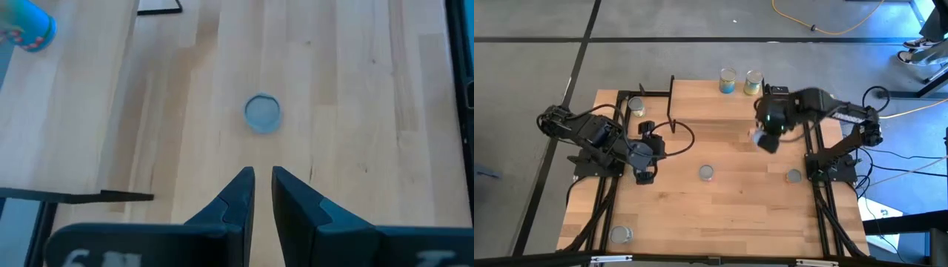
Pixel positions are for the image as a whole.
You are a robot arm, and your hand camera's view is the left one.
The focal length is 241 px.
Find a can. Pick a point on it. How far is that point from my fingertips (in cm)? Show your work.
Where the fingertips would meet: at (261, 178), depth ~ 11.0 cm
Can: at (262, 113), depth ~ 42.3 cm
Ahead = object depth - fingertip depth = 42.3 - 11.0 = 31.3 cm
Right of the fingertips ~ 3.1 cm
Down from the fingertips ~ -5.8 cm
Straight-line distance = sqrt(ahead**2 + right**2 + down**2) = sqrt(31.3**2 + 3.1**2 + (-5.8)**2) = 32.0 cm
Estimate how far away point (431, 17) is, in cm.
43.9
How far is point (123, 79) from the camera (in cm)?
34.7
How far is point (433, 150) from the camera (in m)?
0.388
